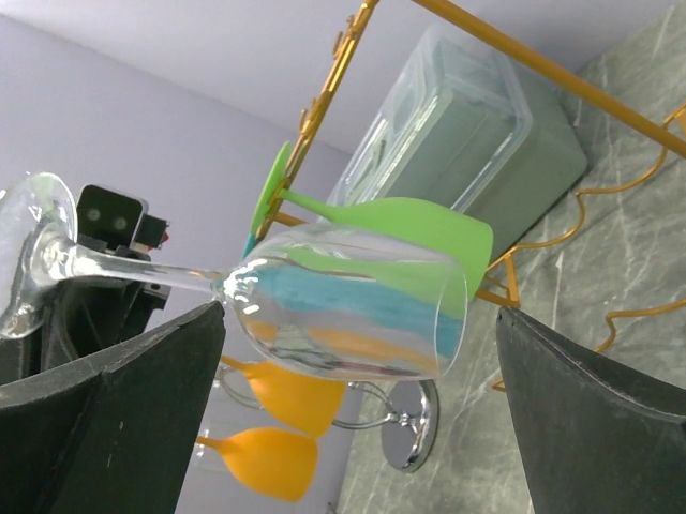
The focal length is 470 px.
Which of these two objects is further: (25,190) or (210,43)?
(210,43)

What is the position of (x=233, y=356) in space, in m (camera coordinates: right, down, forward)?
(-0.209, 0.190, 0.912)

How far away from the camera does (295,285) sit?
194 mm

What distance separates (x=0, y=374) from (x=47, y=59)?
0.875 metres

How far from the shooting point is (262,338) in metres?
0.199

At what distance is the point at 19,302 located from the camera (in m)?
0.197

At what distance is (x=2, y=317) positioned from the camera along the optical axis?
7.63 inches

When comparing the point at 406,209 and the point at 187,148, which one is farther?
the point at 187,148

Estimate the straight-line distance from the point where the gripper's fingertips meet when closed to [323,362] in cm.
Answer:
5.5

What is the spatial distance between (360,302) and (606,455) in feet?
0.400

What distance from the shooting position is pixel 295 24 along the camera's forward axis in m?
0.731

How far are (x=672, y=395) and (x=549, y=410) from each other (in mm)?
30

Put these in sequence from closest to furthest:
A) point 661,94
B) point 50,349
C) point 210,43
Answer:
point 50,349 < point 661,94 < point 210,43

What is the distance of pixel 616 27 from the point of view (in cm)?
54.2

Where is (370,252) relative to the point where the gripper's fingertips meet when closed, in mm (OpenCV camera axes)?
(7, -20, 48)

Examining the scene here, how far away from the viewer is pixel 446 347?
0.192 metres

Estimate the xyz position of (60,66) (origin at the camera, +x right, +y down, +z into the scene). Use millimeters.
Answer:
(-529, -358, 904)

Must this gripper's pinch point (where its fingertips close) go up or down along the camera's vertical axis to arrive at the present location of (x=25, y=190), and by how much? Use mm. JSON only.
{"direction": "up", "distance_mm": 44}

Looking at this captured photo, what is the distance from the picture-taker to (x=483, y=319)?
63.5 cm

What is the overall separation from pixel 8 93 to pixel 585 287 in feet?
3.278

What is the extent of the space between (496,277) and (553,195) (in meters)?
0.142

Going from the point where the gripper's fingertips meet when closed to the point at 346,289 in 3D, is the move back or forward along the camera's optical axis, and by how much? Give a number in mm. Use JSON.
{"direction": "forward", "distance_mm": 42}

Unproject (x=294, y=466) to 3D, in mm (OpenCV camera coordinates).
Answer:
(-58, 254, 569)

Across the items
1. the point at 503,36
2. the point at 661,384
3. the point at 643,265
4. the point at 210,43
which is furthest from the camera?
the point at 210,43

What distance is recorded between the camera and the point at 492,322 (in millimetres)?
615

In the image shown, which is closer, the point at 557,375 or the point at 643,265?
the point at 557,375

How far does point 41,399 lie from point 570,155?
0.558 meters
